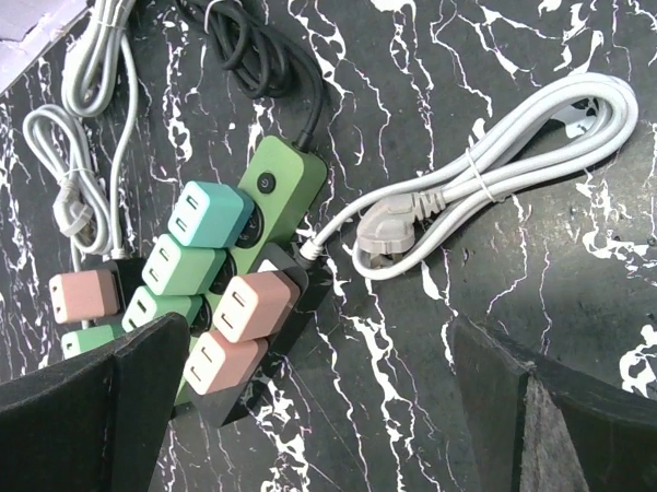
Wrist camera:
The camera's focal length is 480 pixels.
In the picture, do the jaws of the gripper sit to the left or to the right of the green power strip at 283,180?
right
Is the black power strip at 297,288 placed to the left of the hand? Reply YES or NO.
YES
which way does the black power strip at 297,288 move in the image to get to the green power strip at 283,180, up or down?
up
